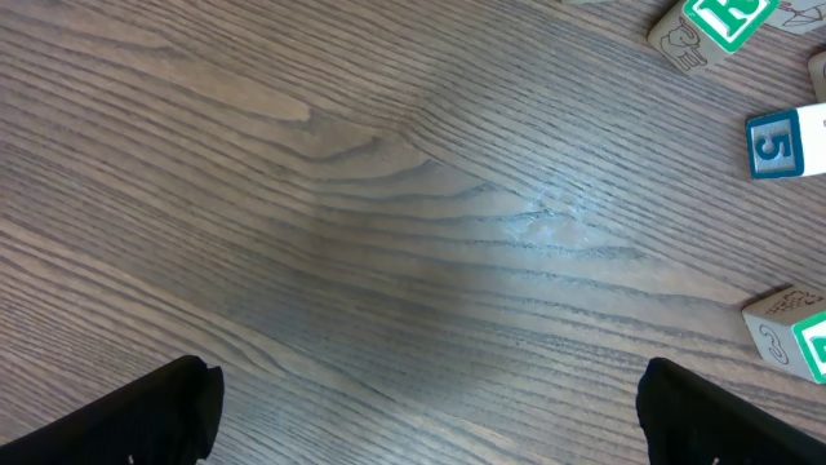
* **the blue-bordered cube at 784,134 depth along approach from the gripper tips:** 116 millimetres
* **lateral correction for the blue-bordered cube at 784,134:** Right
